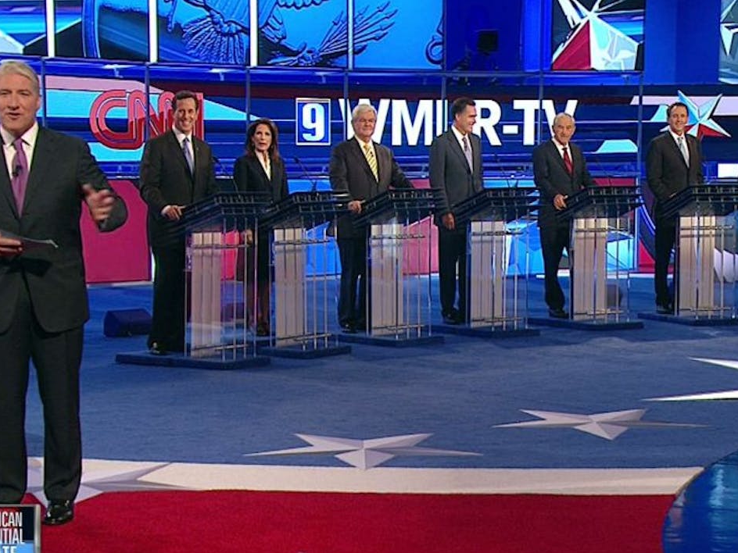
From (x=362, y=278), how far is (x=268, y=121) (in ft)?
4.21

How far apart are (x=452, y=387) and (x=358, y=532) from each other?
299cm

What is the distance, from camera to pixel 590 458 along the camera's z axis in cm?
523

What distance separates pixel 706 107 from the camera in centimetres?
1504

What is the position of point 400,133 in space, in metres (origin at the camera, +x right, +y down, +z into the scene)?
(0.33, -1.50, 14.28)

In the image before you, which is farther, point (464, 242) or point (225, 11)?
point (225, 11)

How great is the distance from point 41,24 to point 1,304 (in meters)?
9.22

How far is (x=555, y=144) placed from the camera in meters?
9.95

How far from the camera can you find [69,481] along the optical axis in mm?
4237

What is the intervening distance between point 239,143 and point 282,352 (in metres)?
5.71

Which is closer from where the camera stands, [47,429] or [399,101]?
[47,429]

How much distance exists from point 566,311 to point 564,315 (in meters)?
0.41

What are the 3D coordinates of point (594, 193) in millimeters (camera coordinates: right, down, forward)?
(1534, -566, 9267)

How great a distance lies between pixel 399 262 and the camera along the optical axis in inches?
348

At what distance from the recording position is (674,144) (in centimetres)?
1046

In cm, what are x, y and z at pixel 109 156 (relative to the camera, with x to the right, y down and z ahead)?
(-243, -112, 1277)

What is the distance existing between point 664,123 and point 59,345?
1156cm

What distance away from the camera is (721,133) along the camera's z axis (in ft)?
49.5

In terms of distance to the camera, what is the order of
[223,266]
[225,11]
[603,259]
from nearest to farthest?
[223,266] → [603,259] → [225,11]

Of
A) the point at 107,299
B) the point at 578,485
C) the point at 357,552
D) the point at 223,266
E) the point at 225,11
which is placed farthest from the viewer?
the point at 225,11

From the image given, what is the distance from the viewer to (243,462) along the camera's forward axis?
16.8ft

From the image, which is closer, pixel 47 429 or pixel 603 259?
pixel 47 429

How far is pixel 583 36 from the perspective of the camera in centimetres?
1522
